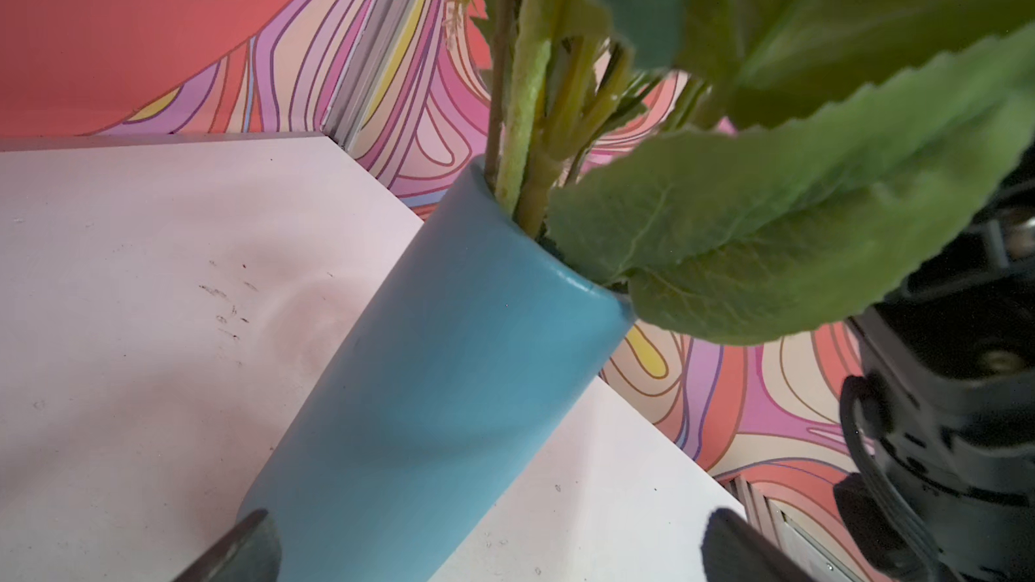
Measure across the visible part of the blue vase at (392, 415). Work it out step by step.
Physical size ≈ 7.6 cm
Edges: (327, 367), (500, 495)
Size in the image = √((500 - 327)² + (495 - 367)²) = 215 px
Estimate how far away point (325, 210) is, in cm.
46.6
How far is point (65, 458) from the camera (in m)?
0.203
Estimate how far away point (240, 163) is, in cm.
43.8
